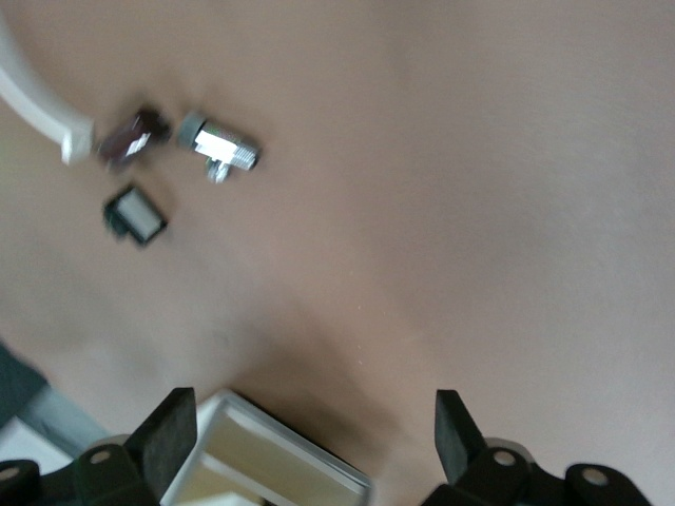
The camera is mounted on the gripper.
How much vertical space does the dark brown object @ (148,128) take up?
0.028 m
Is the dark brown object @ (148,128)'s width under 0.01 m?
no
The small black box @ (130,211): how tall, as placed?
0.030 m
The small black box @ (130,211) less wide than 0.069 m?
yes
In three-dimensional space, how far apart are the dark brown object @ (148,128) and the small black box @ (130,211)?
0.096 m
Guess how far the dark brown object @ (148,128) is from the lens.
0.301 m
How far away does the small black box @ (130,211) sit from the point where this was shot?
0.365 m
